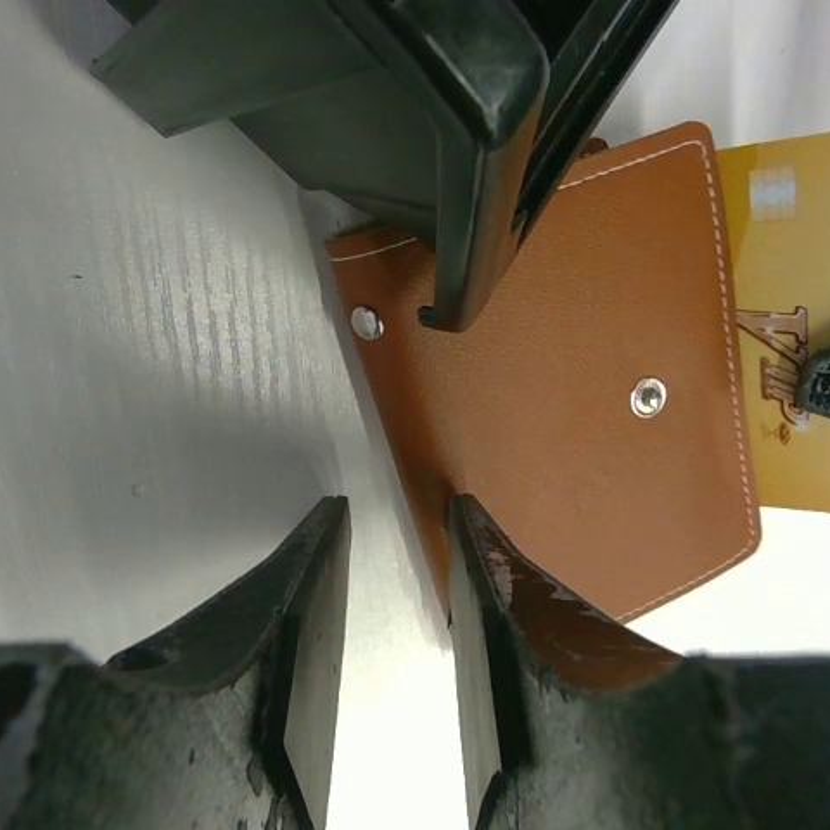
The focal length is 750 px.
To slide the orange-tan credit card @ 829,194 away from the wallet, which way should I push it, right or left, from the camera's view? Right
Would moving the gripper rightward in the image take it from the wallet toward the orange-tan credit card @ 829,194? Yes
Turn the image upside down: which of the orange-tan credit card @ 829,194 or the wallet would now appear lower? The orange-tan credit card
Does a band rising from the image's bottom edge touch the orange-tan credit card @ 829,194 before it touches the wallet? No
